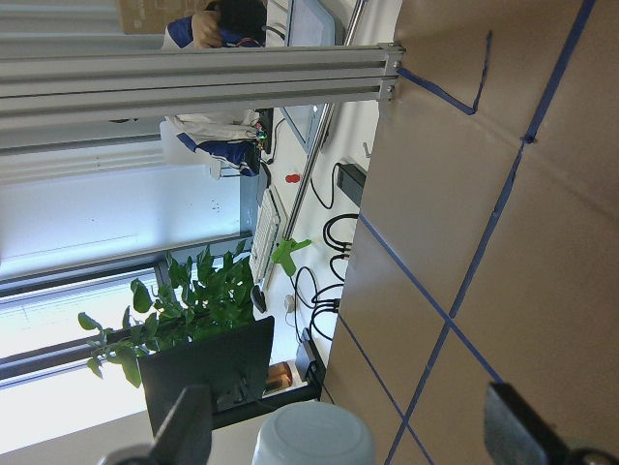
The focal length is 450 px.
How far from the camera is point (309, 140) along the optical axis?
0.967 metres

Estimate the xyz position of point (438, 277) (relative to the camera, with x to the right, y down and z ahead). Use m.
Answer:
(0.163, 0.058, 0.578)

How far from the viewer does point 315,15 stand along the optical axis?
0.833 m

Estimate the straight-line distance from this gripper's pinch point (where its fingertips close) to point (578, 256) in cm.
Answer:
32.4

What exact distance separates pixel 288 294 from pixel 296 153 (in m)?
0.455

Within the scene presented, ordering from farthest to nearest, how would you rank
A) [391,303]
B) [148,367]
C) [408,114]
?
[148,367], [391,303], [408,114]

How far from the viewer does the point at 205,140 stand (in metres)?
1.677

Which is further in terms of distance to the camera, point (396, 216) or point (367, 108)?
point (367, 108)

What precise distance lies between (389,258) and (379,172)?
5.05 inches

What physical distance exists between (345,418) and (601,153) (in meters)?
0.306

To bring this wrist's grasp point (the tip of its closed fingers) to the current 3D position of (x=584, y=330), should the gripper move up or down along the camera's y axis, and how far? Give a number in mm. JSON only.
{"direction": "down", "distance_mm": 30}

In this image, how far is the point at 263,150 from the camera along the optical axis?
1.307 m

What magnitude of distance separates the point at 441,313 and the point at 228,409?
0.796 metres

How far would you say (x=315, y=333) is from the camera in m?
1.175

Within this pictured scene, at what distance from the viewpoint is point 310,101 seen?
0.536 metres

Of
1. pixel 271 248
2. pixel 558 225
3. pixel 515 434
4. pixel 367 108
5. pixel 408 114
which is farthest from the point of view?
pixel 271 248

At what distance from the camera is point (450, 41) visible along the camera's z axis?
48.4 cm

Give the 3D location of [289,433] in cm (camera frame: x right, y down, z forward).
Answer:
(-1.0, 8.7, 19.6)

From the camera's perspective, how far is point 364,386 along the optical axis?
0.837 meters

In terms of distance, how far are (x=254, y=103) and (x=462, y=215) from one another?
269mm

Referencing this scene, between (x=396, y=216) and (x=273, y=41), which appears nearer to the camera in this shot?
(x=396, y=216)

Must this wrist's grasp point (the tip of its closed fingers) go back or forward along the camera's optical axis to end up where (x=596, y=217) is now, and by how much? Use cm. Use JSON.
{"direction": "forward", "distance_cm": 21.3}

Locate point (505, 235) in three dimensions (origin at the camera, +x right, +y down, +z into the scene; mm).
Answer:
(200, 3, 465)

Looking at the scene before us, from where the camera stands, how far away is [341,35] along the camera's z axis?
2.621 feet

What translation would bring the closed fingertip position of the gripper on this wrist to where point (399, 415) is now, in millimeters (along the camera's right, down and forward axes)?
(133, 240, 574)

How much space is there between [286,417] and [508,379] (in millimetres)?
381

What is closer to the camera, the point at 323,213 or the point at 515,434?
the point at 515,434
